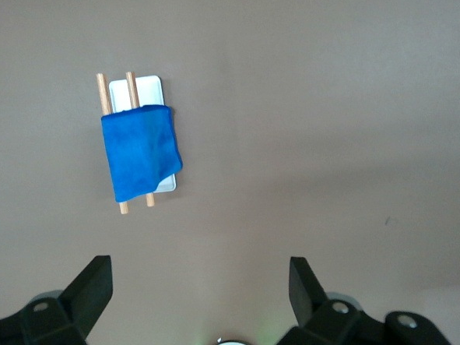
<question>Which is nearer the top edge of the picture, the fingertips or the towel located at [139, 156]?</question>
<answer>the towel located at [139, 156]</answer>
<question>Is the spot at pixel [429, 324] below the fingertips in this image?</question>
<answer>yes</answer>
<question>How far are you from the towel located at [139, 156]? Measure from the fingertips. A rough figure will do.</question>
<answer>~39 centimetres</answer>
